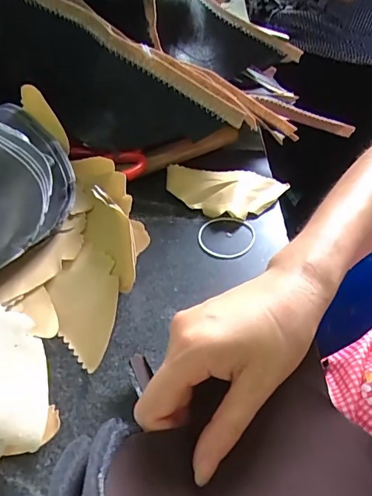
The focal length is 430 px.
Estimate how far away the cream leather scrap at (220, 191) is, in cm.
44.5
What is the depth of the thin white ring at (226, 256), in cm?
41.0
